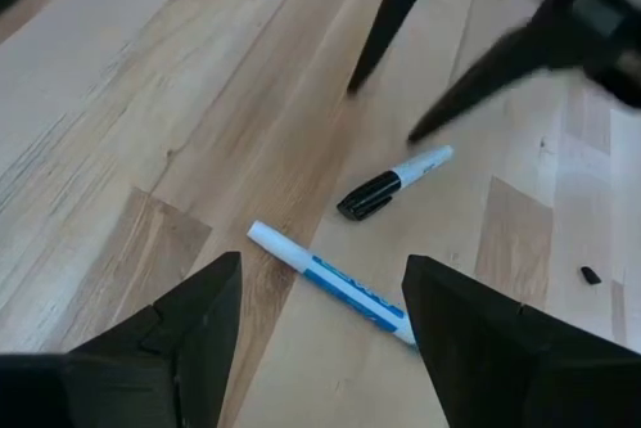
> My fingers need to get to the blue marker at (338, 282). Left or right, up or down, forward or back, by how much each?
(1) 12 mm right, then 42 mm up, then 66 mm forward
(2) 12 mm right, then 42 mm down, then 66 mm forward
(2) 12 mm right, then 42 mm down, then 66 mm forward
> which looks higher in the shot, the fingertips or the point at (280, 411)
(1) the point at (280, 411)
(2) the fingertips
(2) the fingertips
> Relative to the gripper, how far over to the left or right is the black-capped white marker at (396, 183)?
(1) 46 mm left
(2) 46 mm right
(2) 46 mm right
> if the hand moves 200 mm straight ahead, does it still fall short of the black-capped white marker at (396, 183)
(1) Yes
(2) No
(2) No
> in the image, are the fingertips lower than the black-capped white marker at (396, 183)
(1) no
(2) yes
(2) yes
